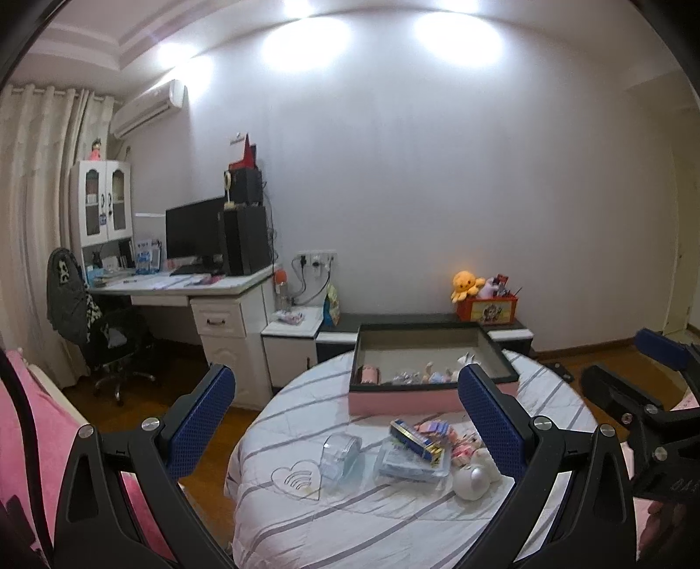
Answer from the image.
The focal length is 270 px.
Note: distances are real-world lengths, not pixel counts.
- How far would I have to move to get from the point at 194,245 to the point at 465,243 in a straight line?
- roughly 168.0 cm
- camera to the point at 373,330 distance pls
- roughly 58.9 cm
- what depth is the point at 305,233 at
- roughly 156.7 cm
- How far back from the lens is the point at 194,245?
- roughly 154.0 cm
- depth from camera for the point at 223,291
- roughly 115.1 cm
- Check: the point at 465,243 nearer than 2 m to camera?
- yes
